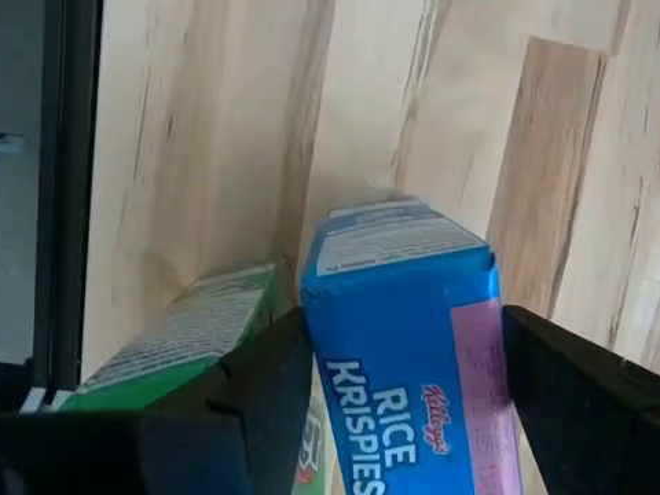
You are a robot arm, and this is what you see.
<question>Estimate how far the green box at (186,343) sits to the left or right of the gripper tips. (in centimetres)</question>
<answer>Left 5.8 centimetres</answer>
